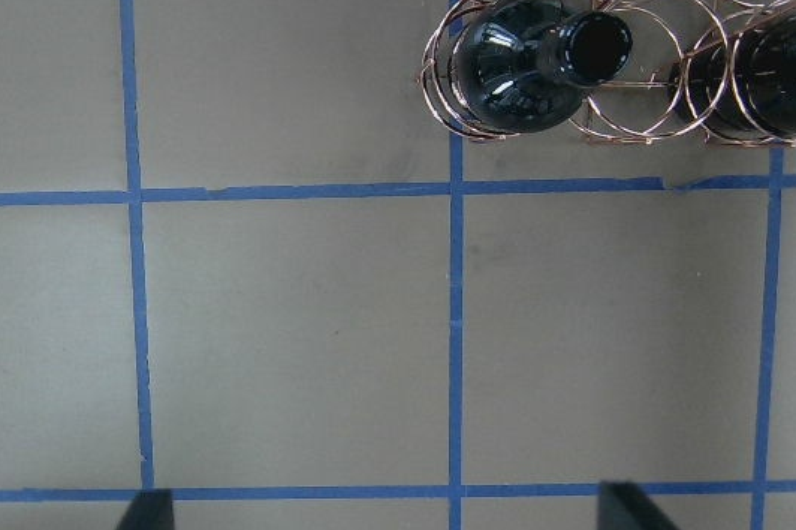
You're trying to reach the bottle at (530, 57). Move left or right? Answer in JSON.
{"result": "right"}
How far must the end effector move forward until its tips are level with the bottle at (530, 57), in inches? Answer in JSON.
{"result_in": 7.1}
